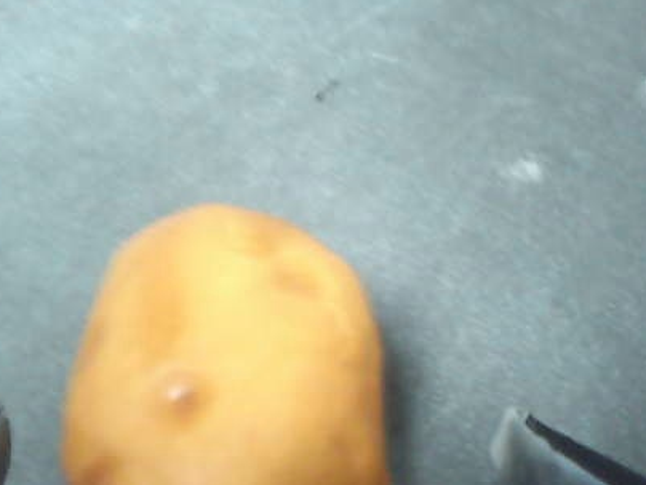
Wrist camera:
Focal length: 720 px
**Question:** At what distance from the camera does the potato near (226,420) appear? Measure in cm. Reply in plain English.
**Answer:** Somewhere near 11.7 cm.

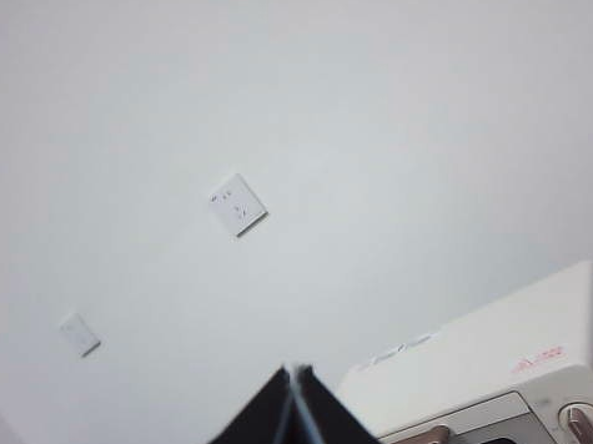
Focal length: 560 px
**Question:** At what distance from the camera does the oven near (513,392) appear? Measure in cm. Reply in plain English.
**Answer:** Somewhere near 49.1 cm.

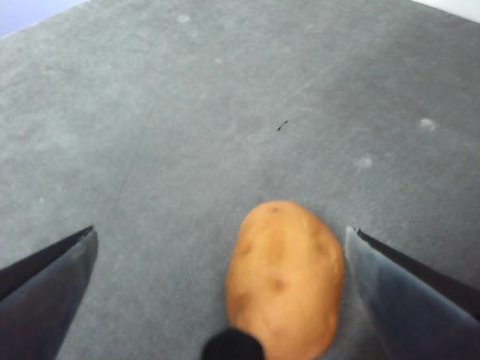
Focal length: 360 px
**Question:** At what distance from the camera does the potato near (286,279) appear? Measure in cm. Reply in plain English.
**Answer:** Somewhere near 18.1 cm.

